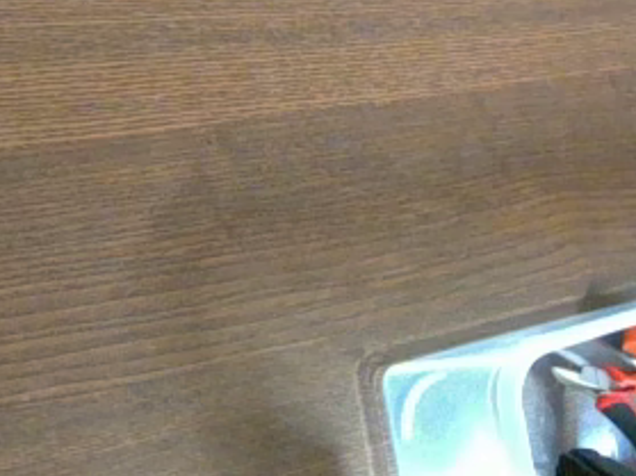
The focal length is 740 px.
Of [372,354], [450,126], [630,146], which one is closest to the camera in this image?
[372,354]

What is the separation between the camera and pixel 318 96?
35.4cm

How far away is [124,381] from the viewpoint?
0.294m

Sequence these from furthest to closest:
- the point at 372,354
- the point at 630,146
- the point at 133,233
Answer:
the point at 630,146 > the point at 372,354 > the point at 133,233

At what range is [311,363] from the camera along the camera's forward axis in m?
0.333

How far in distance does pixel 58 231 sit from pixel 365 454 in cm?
16.8

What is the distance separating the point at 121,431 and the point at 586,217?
0.887ft

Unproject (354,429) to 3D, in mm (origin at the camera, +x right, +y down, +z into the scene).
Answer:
(15, 86, 339)

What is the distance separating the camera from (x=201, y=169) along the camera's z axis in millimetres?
322

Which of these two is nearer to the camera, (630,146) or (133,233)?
(133,233)

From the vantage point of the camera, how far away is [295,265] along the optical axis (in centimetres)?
33.7

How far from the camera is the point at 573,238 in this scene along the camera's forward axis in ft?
1.357

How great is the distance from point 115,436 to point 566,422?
0.228m

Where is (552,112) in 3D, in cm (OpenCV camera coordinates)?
(12.4, -6.7, 42.0)

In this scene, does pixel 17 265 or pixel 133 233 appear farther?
pixel 133 233

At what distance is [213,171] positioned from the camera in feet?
1.065

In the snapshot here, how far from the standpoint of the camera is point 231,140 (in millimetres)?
331

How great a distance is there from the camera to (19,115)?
28.9cm

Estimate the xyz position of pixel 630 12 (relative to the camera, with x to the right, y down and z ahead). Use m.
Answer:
(0.178, -0.131, 0.458)

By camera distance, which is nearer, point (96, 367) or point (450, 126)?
point (96, 367)

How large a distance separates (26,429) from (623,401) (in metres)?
0.285

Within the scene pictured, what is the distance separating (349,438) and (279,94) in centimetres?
16.0

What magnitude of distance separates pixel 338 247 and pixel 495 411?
0.113 metres
